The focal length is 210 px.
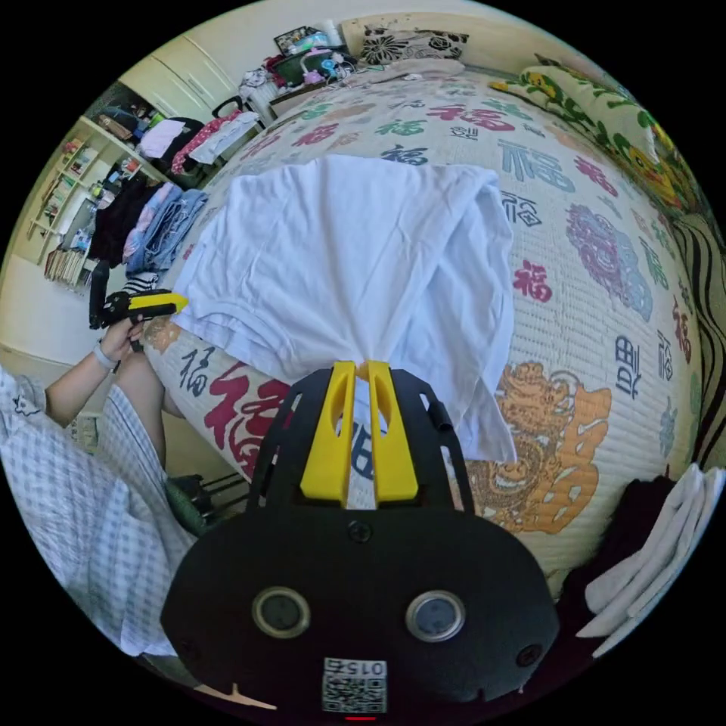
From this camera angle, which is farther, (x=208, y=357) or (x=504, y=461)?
(x=208, y=357)

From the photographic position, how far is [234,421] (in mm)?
202

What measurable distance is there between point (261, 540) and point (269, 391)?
6.68 inches

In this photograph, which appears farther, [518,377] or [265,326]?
[265,326]

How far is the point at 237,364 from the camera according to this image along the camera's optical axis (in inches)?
8.38

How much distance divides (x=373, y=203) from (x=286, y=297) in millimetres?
128

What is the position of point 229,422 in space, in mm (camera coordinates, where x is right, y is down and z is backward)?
(-150, 61, -204)

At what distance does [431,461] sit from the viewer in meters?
0.066

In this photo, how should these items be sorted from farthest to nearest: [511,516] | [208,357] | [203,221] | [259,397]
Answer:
[203,221]
[208,357]
[259,397]
[511,516]

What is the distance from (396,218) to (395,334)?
116 millimetres

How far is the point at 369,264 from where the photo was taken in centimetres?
16.9

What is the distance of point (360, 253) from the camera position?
0.172 metres

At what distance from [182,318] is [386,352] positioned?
331 mm

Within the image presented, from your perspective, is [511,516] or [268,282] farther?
[268,282]

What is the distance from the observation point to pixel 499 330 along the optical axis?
13.4cm

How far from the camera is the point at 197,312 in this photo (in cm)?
24.0

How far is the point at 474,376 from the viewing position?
13.6 centimetres

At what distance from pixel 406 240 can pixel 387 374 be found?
0.422 feet

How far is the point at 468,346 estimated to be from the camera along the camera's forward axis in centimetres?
14.0

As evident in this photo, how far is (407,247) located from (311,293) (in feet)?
0.312

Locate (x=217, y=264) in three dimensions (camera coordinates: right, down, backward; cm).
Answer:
(-21.5, -15.1, -24.6)

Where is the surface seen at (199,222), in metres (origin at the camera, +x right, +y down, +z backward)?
(-0.378, -0.332, -0.329)

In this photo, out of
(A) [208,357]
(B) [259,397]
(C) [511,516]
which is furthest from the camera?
(A) [208,357]
